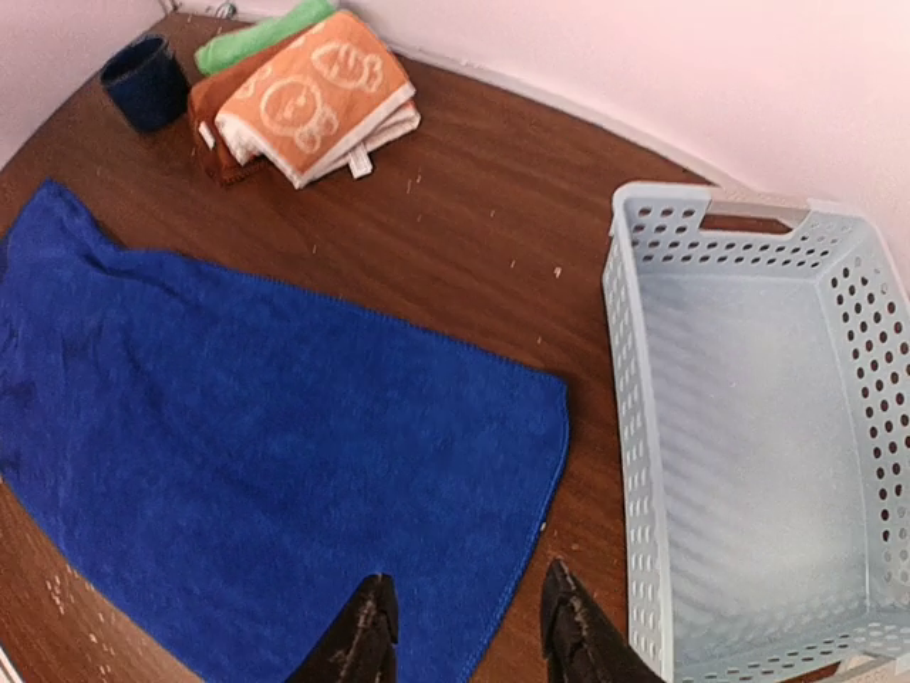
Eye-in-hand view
Q1. The royal blue towel located at 235,444 remains still. In the picture, must the orange-and-white towel located at 330,98 travel down or up to get to it?
A1. down

Q2. Horizontally in the frame, is the hand to the right or left of the royal blue towel located at 235,444?
A2. right

Q3. Does a forward translation of 20 cm carry the gripper's fingertips past the point level with the orange-and-white towel located at 330,98? Return a boolean.
A3. False

Q4. Moving left or right — which one takes the gripper away from the orange-and-white towel located at 330,98?
A4. right

